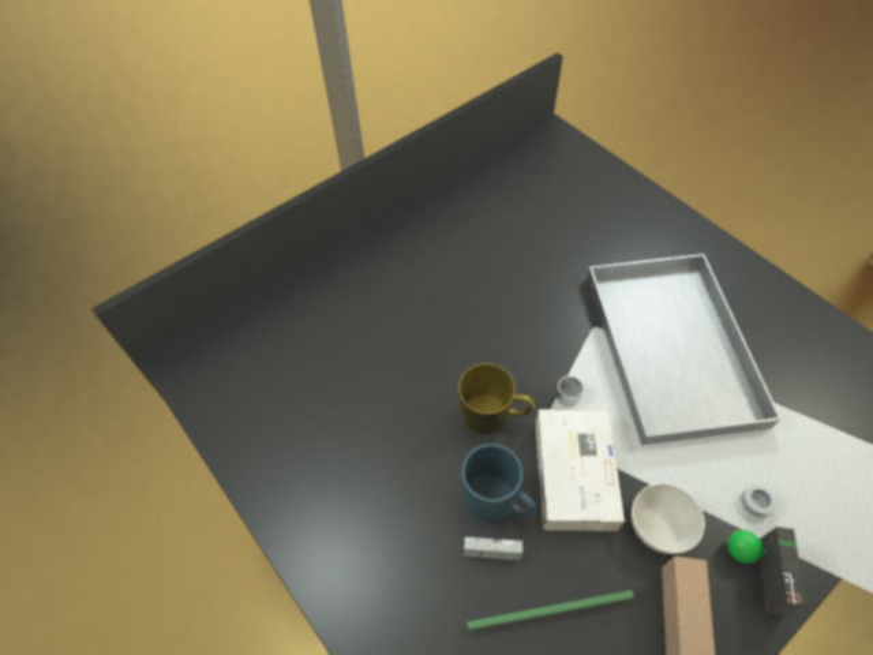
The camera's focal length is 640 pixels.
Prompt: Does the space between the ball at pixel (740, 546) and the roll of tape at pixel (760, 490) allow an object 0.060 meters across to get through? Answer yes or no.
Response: No.

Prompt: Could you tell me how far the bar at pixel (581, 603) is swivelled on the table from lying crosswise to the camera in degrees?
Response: 10

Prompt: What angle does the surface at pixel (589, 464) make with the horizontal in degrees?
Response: 0

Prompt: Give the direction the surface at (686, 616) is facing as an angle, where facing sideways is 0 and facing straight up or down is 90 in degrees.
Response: 89

